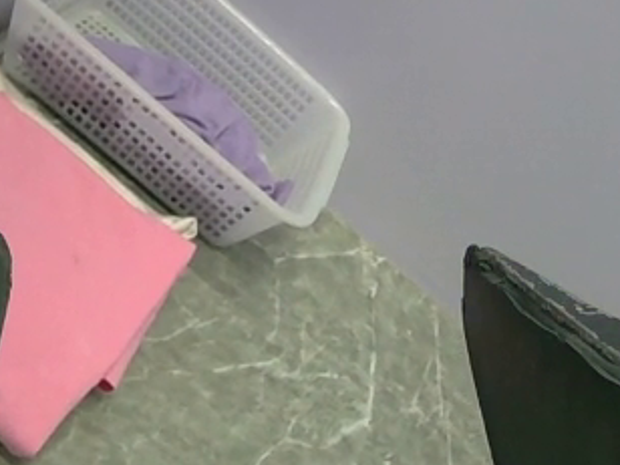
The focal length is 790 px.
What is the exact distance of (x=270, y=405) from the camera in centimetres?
69.3

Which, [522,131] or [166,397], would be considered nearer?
[166,397]

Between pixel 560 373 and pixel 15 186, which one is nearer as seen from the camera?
pixel 560 373

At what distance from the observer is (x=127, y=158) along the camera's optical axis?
71.3 cm

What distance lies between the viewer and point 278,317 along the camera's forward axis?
77.0 centimetres

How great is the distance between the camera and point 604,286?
0.948 metres

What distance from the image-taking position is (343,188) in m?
0.954

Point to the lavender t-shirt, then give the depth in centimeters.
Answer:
(198, 101), 76.5 centimeters

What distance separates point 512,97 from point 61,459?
0.585m

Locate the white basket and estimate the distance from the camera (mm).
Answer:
(117, 125), 685 mm

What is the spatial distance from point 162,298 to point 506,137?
1.481ft

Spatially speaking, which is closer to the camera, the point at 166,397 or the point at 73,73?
the point at 166,397

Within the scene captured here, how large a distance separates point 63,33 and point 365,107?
1.235ft

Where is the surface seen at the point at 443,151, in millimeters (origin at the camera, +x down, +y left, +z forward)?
(-93, -151, 904)

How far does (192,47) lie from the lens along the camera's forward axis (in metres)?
0.876

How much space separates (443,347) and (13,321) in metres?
0.565

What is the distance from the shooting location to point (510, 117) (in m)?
0.867

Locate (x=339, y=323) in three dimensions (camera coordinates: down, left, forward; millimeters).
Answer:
(92, -29, 831)

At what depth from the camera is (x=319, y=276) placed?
33.79 inches
